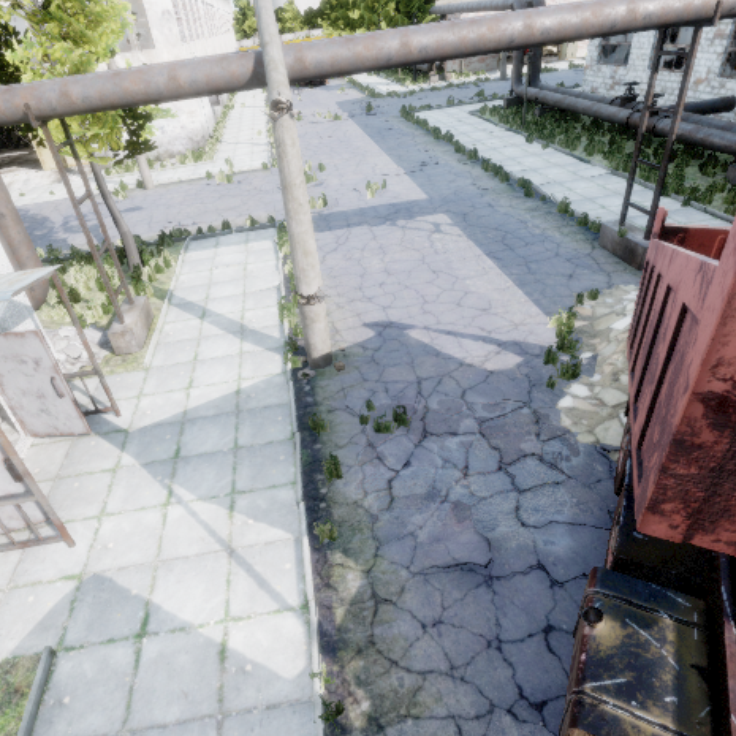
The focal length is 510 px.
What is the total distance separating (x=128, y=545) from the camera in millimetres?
6877

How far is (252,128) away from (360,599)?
35064 millimetres

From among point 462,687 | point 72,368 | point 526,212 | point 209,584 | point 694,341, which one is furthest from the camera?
point 526,212

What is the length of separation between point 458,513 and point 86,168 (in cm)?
3003

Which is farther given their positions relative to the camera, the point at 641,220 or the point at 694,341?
the point at 641,220

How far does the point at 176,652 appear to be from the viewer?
5637 millimetres

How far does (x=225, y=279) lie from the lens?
46.2ft

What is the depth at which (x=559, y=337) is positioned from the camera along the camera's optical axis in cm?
971

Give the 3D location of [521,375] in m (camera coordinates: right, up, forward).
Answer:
(2.72, -0.14, 9.35)

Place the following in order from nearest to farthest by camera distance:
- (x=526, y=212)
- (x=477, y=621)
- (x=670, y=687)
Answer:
1. (x=670, y=687)
2. (x=477, y=621)
3. (x=526, y=212)

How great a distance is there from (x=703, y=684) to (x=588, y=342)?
7030 millimetres

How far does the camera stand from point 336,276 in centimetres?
1362

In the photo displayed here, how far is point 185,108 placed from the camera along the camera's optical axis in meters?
27.4

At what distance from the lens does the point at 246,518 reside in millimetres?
7153

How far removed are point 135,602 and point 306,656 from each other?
2.34m

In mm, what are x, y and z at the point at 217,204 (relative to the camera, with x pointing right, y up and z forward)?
(-6173, 6645, 20191)

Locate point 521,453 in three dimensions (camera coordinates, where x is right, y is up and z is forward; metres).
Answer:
(2.25, -1.27, 7.75)

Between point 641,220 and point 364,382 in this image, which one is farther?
point 641,220

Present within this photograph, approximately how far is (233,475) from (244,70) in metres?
6.92

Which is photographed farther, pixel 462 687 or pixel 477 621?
pixel 477 621

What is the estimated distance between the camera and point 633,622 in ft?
13.9

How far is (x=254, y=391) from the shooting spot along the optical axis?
963 cm

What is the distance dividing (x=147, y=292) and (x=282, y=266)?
379 cm
